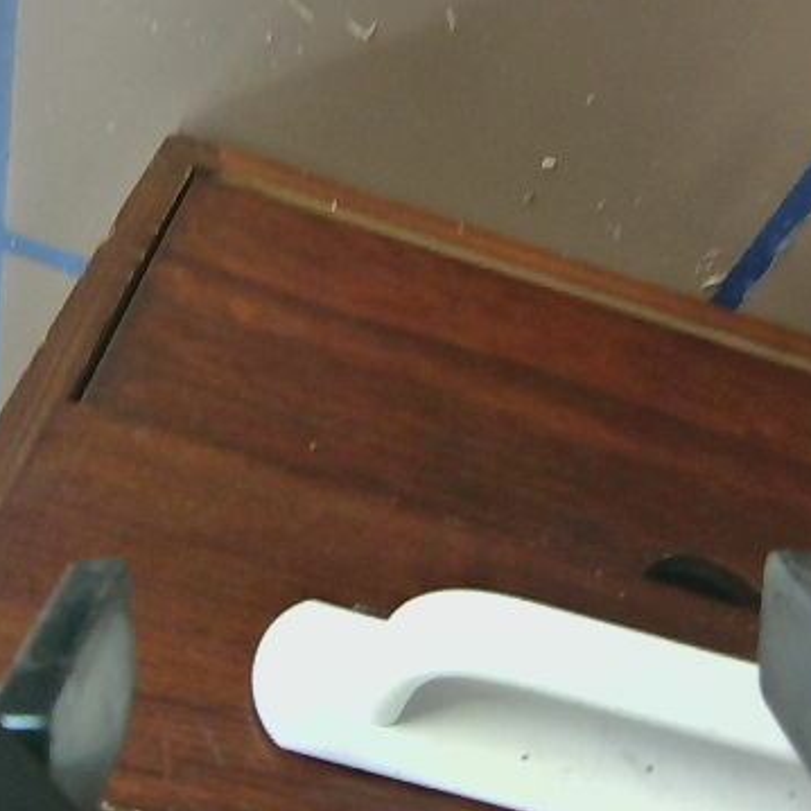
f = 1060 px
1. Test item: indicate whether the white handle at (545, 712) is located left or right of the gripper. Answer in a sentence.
To center on the white handle at (545, 712), the arm must translate right.
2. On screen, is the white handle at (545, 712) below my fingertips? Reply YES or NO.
YES.
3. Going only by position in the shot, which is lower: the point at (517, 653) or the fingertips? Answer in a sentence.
In the shot, the point at (517, 653) appears lower than the fingertips.
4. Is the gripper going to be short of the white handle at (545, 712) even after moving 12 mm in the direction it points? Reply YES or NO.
YES
